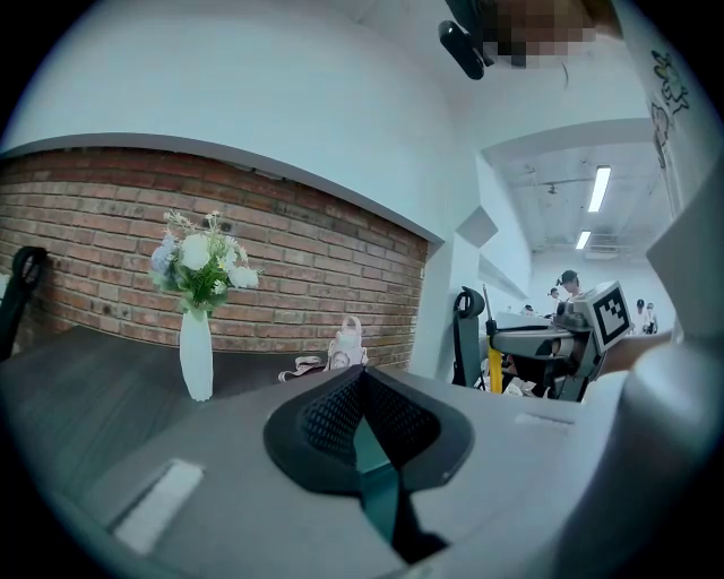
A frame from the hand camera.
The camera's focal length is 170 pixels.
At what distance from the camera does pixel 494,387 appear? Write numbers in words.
Twenty centimetres.
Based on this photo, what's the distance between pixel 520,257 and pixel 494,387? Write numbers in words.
Three hundred twenty-three centimetres.
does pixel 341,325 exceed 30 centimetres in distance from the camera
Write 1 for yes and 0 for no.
1
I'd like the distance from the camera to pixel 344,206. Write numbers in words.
Seventy-two centimetres.
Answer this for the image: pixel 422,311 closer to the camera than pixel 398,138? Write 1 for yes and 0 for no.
0
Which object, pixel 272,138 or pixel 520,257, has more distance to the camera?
Pixel 520,257.
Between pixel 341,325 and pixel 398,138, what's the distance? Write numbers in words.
Ninety-six centimetres.
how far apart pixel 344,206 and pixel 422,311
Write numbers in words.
Seventy-six centimetres.
